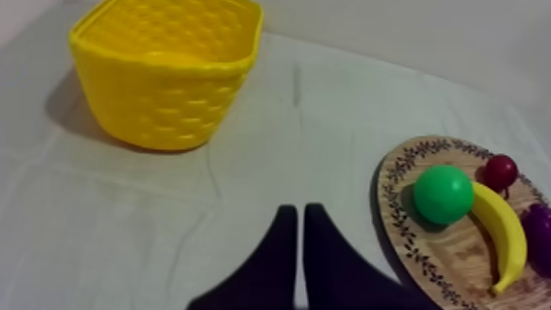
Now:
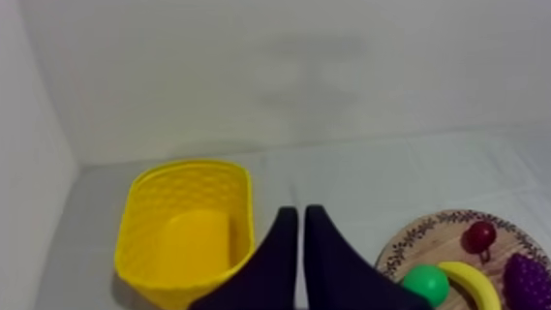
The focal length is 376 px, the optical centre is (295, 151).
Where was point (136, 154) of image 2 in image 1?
out of view
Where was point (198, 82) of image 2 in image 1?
out of view
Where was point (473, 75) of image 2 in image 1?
[505, 32]
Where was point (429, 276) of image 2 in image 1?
[453, 176]
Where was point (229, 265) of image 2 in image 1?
[202, 110]
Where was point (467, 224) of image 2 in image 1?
[482, 160]
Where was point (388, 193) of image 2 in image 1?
[400, 107]
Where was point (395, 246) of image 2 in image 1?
[406, 150]
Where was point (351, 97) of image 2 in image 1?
[381, 4]
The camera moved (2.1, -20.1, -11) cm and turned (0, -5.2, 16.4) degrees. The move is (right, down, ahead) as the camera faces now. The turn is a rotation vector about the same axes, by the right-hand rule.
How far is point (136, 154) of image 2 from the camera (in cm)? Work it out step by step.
Match in image 1: out of view, so can't triangulate
Depth ~ 74.4 cm
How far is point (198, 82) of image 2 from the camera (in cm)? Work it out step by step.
Match in image 1: out of view, so can't triangulate
Depth ~ 67.0 cm
